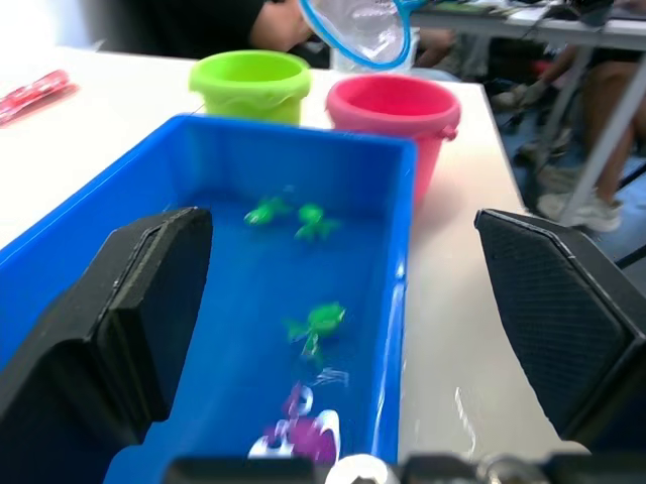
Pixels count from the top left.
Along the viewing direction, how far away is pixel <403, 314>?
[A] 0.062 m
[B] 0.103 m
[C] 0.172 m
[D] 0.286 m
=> [C] 0.172 m
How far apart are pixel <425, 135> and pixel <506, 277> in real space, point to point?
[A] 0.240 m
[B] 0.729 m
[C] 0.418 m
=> [A] 0.240 m
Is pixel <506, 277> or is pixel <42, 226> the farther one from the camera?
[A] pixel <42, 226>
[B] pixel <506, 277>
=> [A] pixel <42, 226>
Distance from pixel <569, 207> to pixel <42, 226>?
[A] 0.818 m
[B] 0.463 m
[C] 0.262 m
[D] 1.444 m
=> [D] 1.444 m
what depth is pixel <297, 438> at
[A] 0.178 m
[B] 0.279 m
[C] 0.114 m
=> [A] 0.178 m
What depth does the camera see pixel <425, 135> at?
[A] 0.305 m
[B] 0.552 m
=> [A] 0.305 m
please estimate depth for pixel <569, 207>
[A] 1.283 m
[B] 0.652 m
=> [A] 1.283 m
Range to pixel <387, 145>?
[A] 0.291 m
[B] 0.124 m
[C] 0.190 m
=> [A] 0.291 m
